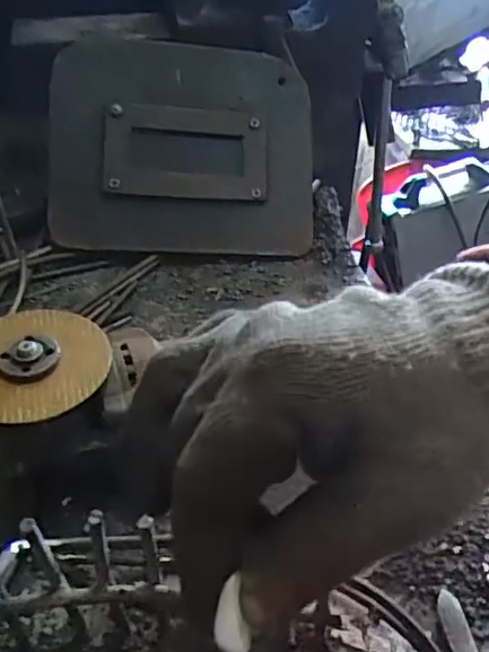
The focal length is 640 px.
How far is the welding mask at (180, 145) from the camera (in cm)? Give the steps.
Endpoints: (49, 145), (312, 145)
True span ≈ 22.3 cm
Apparent span = 312 - 49 = 263 px
Distance from the camera = focal length · true span / apparent span = 640 · 22.3 / 263 = 54.3 cm
